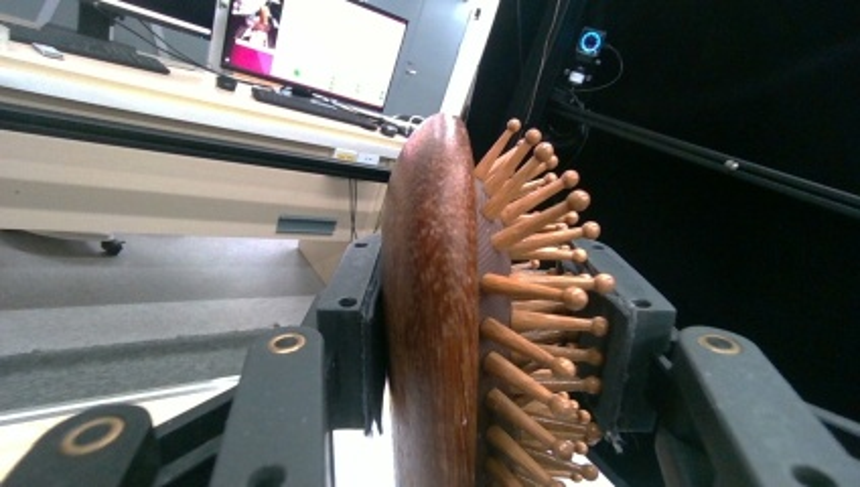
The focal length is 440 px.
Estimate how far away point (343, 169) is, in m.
1.157
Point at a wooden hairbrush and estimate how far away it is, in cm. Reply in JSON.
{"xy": [504, 443], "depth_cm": 8.6}
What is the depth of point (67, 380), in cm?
113.9
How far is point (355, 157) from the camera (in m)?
1.454
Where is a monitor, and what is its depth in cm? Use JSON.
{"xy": [317, 45], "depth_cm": 158.2}
